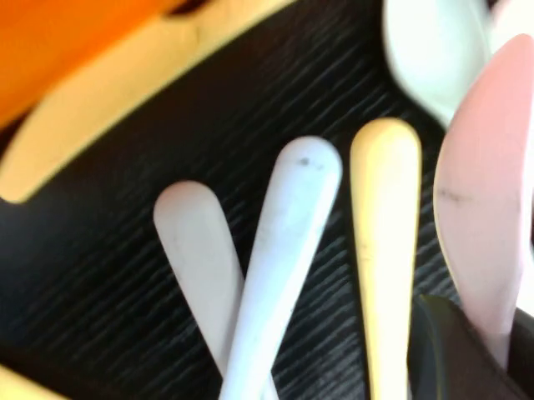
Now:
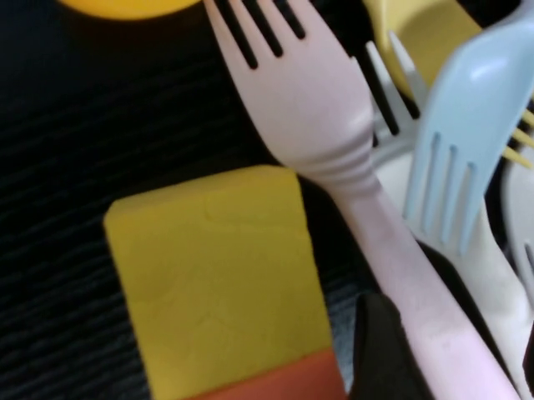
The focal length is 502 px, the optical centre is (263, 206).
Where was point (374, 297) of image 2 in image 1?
on the gripper
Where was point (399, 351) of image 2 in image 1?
on the gripper
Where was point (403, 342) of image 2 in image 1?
on the gripper
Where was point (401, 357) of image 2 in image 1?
on the gripper
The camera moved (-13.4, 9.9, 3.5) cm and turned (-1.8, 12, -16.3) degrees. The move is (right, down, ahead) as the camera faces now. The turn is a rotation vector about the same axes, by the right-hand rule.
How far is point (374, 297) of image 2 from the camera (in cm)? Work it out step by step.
Same point in image 1: it moves with the camera, so can't triangulate
Estimated depth: about 11.0 cm
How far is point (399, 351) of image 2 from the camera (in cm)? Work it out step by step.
Same point in image 1: it moves with the camera, so can't triangulate
Estimated depth: about 8.9 cm
